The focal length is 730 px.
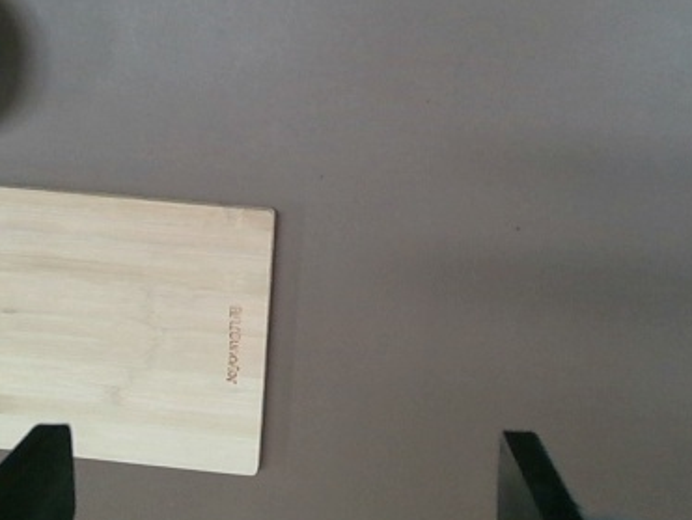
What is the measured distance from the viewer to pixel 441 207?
596 mm

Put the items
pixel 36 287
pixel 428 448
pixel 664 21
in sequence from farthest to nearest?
pixel 428 448 → pixel 36 287 → pixel 664 21

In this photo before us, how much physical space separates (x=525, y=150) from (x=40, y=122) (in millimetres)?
399

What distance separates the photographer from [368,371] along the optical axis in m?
0.634

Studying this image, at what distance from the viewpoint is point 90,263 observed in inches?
23.75

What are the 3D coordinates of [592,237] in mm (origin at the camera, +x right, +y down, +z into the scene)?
(203, -19, 599)

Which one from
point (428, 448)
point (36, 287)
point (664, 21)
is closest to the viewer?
point (664, 21)

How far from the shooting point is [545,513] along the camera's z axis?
0.123m

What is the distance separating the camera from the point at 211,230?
1.944 ft

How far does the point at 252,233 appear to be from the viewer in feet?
1.943

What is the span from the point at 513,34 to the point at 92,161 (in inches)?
14.10

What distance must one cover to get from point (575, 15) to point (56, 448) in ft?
1.723

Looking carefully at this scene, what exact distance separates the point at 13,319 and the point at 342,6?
0.383 metres

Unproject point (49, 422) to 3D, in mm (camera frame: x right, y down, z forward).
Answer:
(-262, 142, 644)

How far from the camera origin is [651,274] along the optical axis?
23.87 inches

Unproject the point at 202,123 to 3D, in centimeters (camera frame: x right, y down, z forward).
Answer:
(-11.7, -11.2, 58.2)

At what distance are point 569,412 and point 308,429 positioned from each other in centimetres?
22.7

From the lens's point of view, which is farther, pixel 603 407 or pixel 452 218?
pixel 603 407

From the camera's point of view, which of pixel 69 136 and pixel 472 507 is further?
pixel 472 507

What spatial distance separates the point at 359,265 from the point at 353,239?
0.90 inches

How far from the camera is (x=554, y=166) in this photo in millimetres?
585

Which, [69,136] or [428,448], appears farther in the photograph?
[428,448]

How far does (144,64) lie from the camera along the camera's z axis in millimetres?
571
